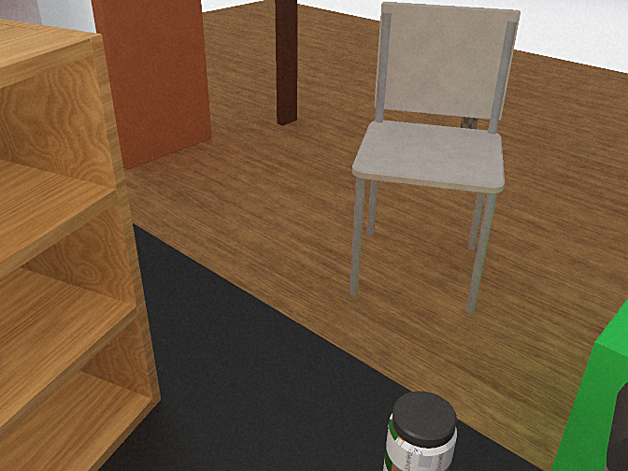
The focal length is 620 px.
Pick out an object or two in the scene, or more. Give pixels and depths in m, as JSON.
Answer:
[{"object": "jar", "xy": [421, 434], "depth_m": 0.550}]

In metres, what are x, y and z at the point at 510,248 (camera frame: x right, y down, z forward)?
(0.735, 0.047, 2.307)

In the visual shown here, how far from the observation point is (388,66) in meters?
2.023

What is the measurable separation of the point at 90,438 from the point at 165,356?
0.498 feet

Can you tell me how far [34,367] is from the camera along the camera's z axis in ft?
1.854

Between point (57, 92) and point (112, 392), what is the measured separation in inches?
14.11

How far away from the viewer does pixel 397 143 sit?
1969 millimetres

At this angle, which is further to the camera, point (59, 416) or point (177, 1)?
point (177, 1)

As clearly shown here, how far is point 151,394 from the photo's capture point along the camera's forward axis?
2.336 feet

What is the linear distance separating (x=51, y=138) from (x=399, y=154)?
4.675ft

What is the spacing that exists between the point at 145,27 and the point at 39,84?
2243mm

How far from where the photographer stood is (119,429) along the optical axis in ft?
2.224

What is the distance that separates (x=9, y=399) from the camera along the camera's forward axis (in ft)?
1.747

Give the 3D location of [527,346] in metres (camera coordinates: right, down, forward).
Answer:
(0.640, 0.331, 1.849)

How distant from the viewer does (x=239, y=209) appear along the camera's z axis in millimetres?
2518

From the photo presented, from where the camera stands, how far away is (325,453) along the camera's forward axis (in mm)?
671

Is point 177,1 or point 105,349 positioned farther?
point 177,1
